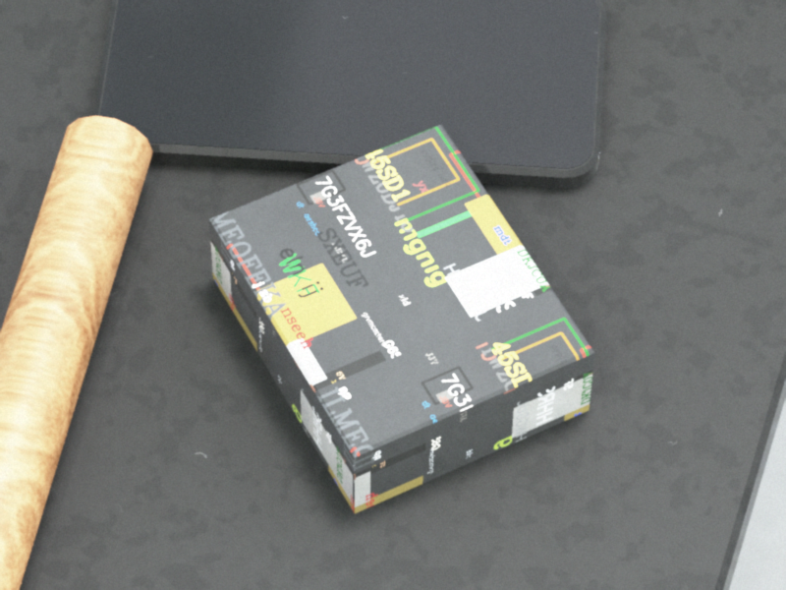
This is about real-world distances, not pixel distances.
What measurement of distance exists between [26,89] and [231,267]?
0.101m

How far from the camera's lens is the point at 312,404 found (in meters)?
0.852

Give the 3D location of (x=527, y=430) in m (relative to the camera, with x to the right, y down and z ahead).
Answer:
(0.035, 0.036, 0.868)

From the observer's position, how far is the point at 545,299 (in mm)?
862

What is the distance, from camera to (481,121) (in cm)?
92.2

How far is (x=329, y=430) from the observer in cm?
84.7

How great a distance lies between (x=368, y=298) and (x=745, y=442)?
10.7 centimetres

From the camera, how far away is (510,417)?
858 mm

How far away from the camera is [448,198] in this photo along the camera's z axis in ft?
2.891

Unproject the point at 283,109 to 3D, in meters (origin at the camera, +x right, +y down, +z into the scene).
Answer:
(-0.031, -0.052, 0.924)

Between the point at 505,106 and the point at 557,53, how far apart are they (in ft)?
0.081

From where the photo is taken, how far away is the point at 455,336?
855 millimetres

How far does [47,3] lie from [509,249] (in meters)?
0.172

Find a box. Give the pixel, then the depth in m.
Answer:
(400,317), 0.859 m

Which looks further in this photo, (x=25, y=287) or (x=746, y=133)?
(x=746, y=133)

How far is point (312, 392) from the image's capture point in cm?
84.8

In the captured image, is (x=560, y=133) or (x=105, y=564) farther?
(x=560, y=133)
